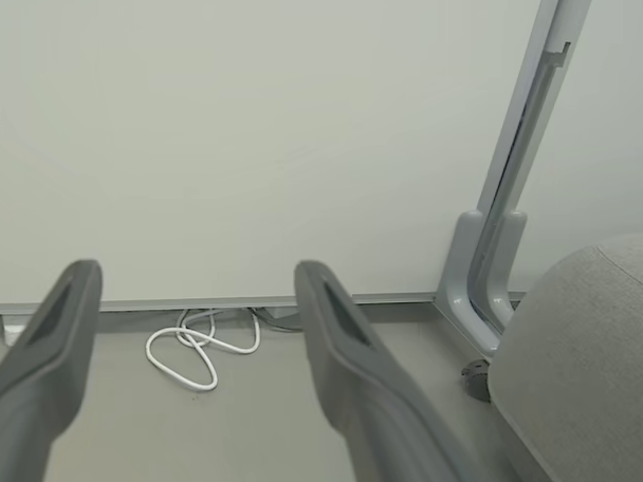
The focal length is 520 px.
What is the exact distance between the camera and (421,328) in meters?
1.01

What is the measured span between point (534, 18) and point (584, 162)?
26.5cm

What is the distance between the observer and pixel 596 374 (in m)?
0.55

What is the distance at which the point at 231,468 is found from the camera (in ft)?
2.18

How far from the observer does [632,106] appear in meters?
0.90

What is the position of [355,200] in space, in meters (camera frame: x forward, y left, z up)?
(0.840, -0.051, 0.064)

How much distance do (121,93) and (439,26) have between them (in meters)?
0.44

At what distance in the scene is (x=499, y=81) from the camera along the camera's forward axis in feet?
2.67

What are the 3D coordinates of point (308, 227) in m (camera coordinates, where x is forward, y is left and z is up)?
(0.841, 0.023, 0.021)

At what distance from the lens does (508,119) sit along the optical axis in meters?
0.85

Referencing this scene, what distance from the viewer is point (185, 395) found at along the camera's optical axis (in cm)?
75.9

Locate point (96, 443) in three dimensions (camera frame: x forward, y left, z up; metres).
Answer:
(0.651, 0.299, -0.275)

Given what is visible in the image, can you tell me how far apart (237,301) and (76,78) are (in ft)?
1.43

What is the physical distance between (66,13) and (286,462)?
0.64m

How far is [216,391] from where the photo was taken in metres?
0.78

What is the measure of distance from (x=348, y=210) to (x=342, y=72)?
218 millimetres

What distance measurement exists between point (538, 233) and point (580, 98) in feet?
0.76

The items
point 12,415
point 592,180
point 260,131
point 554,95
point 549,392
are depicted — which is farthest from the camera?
point 592,180

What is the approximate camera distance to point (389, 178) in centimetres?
83.9

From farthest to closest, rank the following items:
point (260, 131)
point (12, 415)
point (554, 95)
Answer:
1. point (554, 95)
2. point (260, 131)
3. point (12, 415)

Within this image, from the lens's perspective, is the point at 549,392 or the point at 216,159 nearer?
the point at 549,392

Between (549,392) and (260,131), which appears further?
(260,131)

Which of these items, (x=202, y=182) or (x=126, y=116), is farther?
(x=202, y=182)
